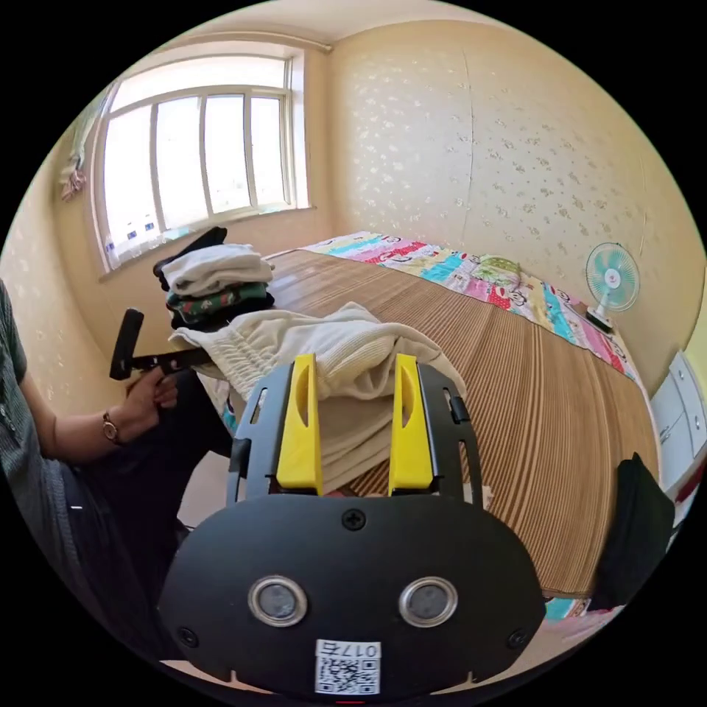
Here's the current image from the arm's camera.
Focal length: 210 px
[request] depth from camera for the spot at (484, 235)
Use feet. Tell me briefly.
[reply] Depth: 4.1 ft.
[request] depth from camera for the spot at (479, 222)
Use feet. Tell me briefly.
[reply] Depth: 4.0 ft.
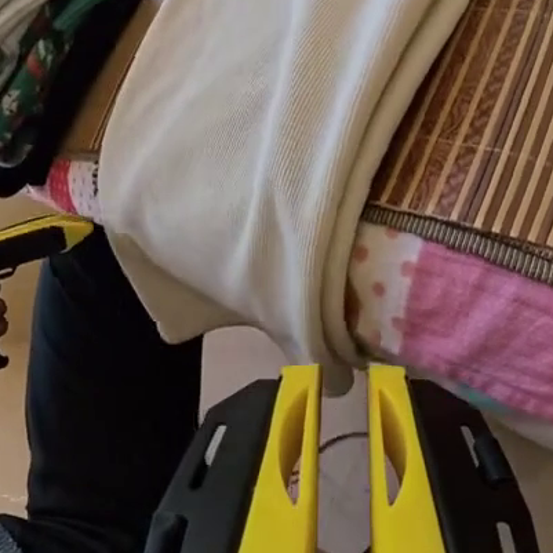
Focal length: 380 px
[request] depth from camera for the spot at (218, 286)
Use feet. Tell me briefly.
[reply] Depth: 1.0 ft.
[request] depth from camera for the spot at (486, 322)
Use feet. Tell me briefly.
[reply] Depth: 0.6 ft.
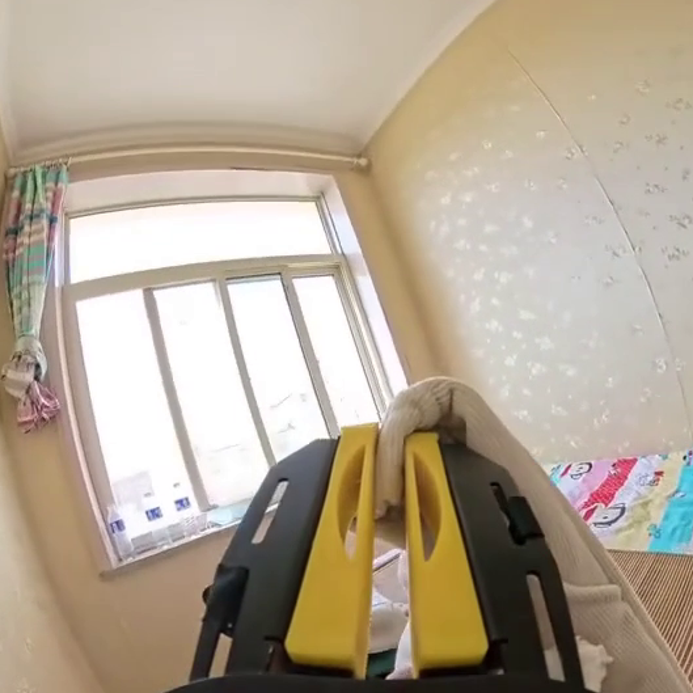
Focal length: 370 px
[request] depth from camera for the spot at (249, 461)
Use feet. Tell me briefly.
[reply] Depth: 6.7 ft.
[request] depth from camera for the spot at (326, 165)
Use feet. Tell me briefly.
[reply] Depth: 9.2 ft.
